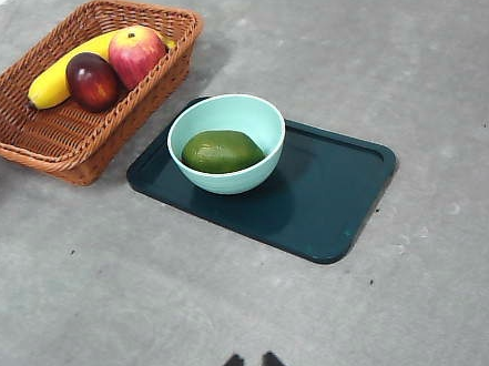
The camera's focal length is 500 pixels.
**Do you know how wide the teal bowl is?**
Somewhere near 11.7 cm.

**In this image, is the red-orange fruit seen at <136, 54> narrower than 4.7 cm? Return a boolean.**
false

**depth of the dark maroon fruit seen at <90, 79>**
58.6 cm from the camera.

**How far is the red-orange fruit seen at <136, 54> away from the banana seen at <60, 77>?**
I'd say 10.1 cm.

**please estimate depth for the teal bowl**
Looks like 53.7 cm.

